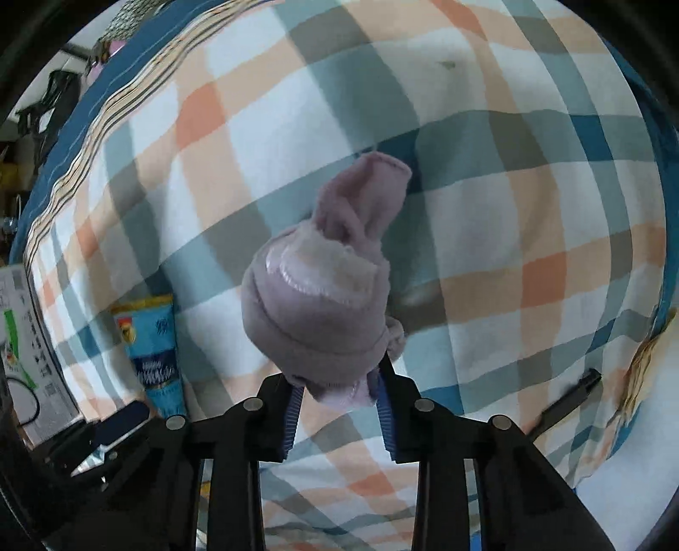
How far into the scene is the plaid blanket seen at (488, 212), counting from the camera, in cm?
10.0
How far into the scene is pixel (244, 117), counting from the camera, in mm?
103
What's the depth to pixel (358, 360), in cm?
8.4
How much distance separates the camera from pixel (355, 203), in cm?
8.3
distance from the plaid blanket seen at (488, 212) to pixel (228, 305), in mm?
136
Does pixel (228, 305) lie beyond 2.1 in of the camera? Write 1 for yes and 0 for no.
1
